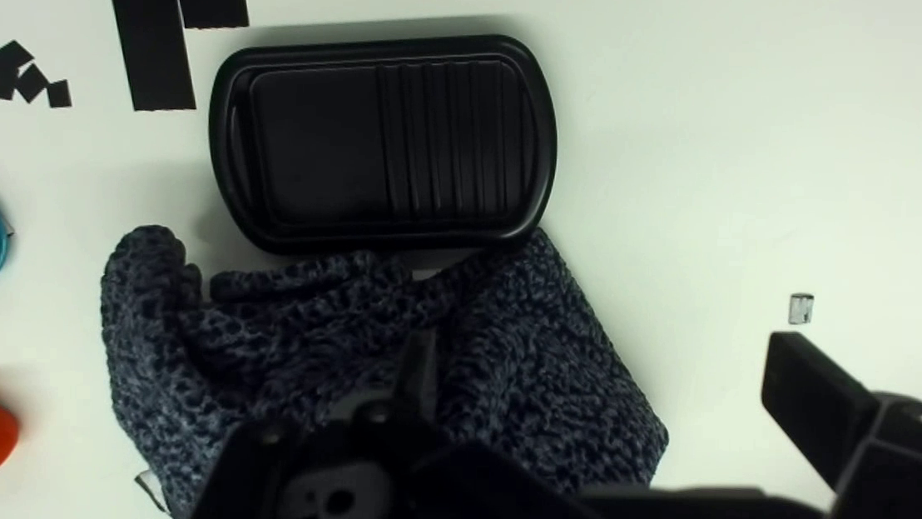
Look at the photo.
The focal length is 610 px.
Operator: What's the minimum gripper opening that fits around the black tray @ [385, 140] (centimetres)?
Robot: 15.2 centimetres
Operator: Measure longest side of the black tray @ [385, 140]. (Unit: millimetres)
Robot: 258 millimetres
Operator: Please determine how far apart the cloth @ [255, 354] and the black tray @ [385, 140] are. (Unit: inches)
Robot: 7.6 inches
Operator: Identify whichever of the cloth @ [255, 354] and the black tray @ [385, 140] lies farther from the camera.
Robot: the black tray
